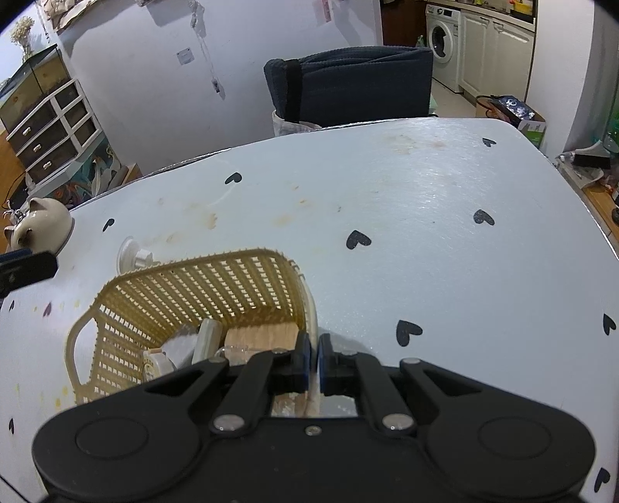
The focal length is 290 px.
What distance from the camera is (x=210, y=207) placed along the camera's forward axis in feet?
1.272

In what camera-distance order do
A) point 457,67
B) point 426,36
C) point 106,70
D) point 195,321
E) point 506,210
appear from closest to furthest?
point 195,321, point 506,210, point 106,70, point 457,67, point 426,36

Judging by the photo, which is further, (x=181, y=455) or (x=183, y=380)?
(x=183, y=380)

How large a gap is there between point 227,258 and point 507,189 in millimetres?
364

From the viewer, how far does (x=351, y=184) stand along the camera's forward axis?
366 mm

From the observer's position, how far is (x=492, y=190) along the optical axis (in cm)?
32.4

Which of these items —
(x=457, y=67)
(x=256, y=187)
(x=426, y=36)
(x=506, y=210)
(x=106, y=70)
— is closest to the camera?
(x=506, y=210)

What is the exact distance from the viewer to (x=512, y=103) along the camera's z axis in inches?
44.45

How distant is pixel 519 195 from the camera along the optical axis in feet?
1.028

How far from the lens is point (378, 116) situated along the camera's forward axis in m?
0.586

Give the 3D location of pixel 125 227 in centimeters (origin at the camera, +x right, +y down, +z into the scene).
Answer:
(-32.0, -7.0, 40.6)

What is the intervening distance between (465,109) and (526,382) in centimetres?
230.4

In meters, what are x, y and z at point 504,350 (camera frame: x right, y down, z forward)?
(0.174, 0.075, 0.215)

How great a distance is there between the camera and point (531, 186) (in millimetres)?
320

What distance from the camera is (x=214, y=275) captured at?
214mm

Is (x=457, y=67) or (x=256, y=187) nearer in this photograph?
(x=256, y=187)

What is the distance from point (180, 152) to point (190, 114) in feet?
0.618

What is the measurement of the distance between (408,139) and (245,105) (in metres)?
0.786

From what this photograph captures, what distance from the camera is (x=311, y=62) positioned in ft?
1.612

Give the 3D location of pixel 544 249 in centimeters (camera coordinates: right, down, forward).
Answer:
(27.2, -2.3, 26.3)

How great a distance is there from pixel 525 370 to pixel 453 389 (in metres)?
0.211

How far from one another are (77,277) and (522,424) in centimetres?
55.1

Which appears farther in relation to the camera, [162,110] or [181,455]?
[162,110]
